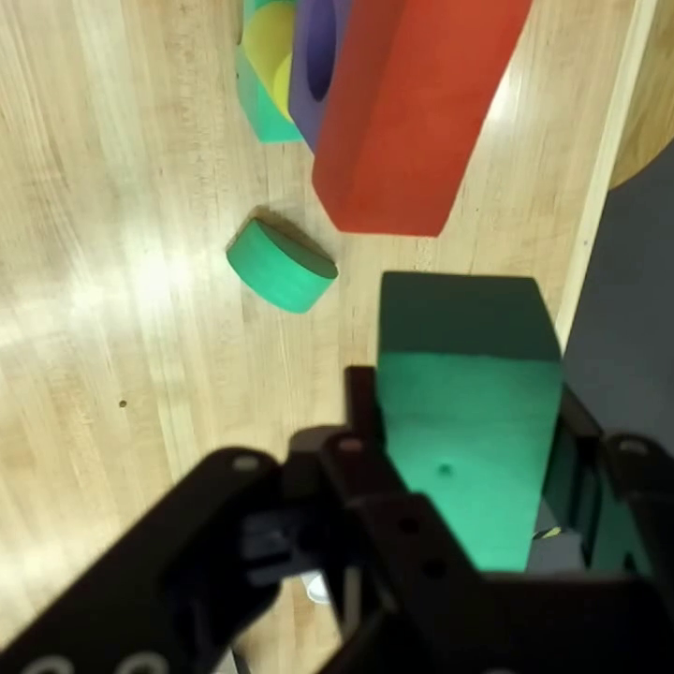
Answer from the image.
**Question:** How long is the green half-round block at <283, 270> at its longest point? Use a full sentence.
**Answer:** Physically, the green half-round block at <283, 270> is about 7.4 centimeters in length.

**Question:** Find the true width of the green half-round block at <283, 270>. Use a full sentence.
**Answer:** A gripper closing on the green half-round block at <283, 270> needs an opening of about 4.7 centimeters.

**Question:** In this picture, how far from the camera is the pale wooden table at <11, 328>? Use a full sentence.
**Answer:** The distance from the camera to the pale wooden table at <11, 328> is 49.9 centimeters.

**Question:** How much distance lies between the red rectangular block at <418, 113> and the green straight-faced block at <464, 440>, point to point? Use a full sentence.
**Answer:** The distance separating the red rectangular block at <418, 113> and the green straight-faced block at <464, 440> is roughly 9.6 centimeters.

